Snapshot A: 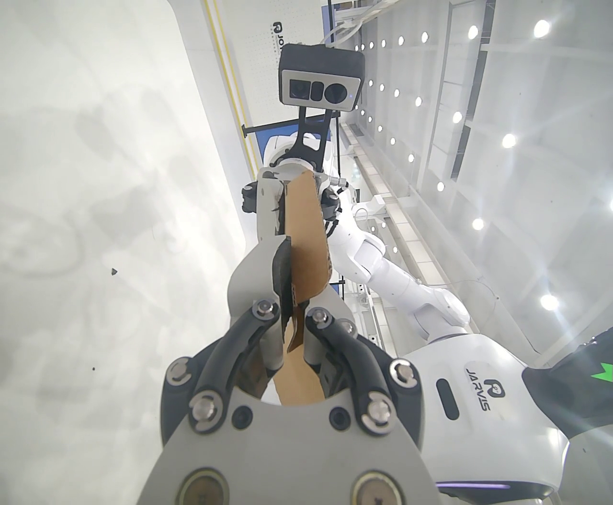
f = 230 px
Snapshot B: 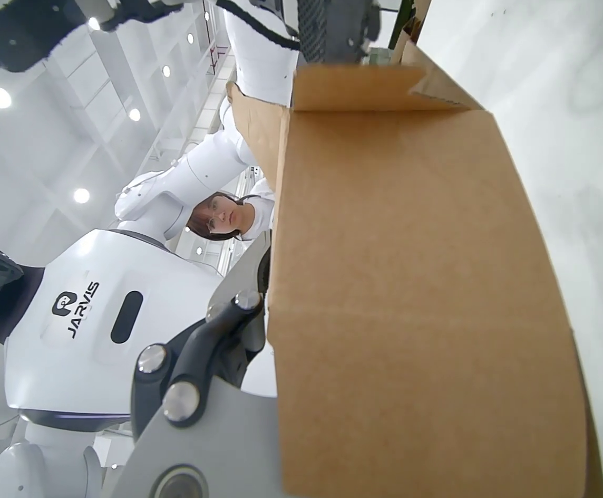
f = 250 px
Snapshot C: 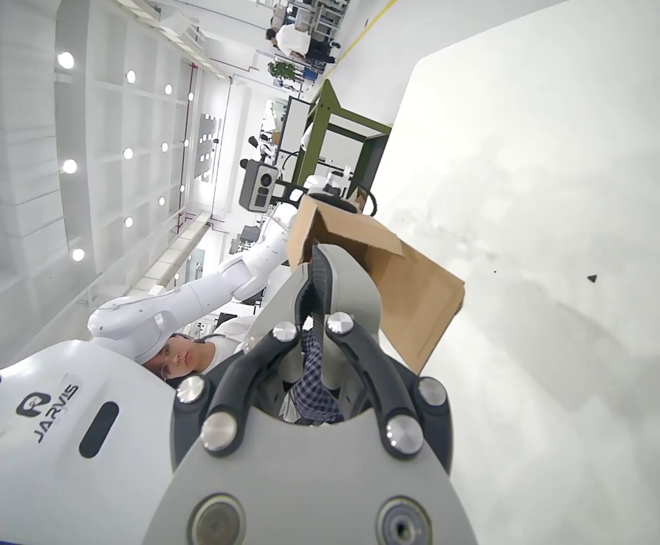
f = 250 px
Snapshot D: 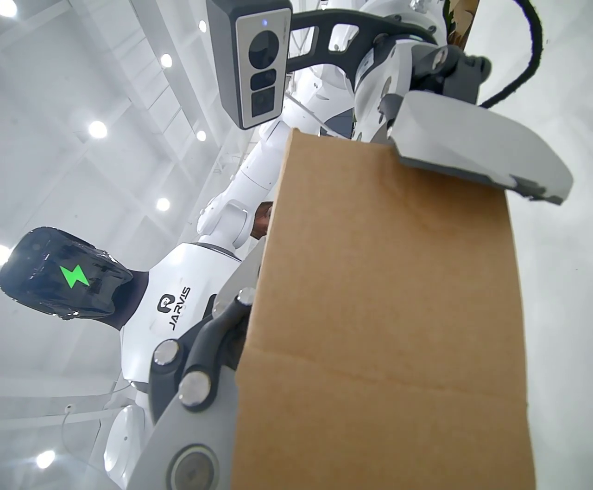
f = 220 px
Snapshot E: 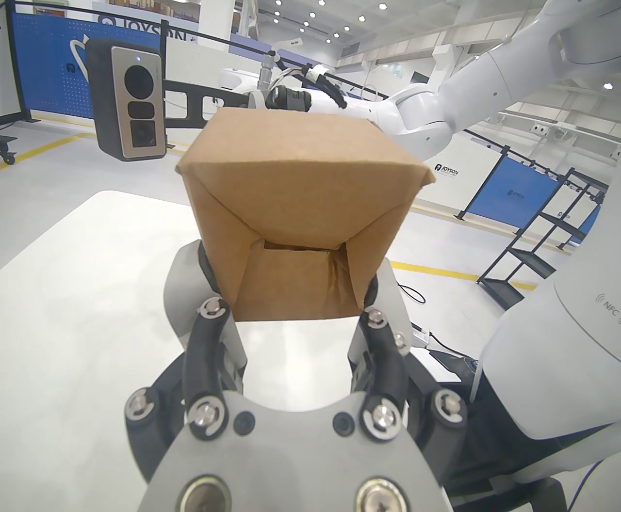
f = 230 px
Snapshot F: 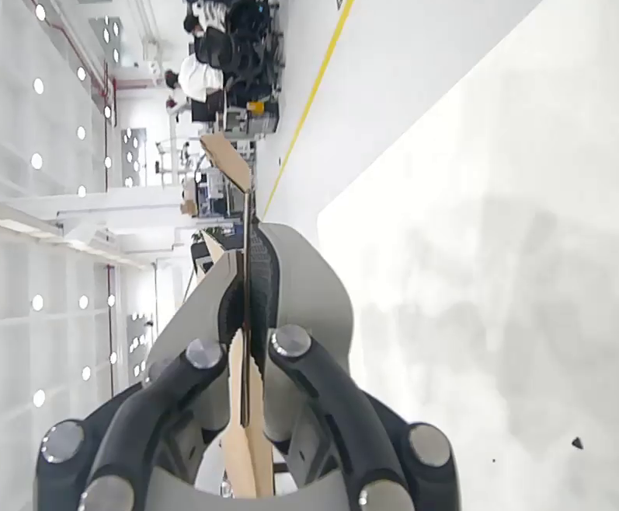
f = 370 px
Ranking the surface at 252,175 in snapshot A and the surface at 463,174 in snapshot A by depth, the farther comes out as the surface at 463,174 in snapshot A.
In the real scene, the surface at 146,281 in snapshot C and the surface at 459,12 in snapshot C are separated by 21 feet, point to point.
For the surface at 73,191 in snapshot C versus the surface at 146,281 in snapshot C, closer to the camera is the surface at 73,191 in snapshot C.
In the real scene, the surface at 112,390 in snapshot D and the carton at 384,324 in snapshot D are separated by 18 feet, point to point.
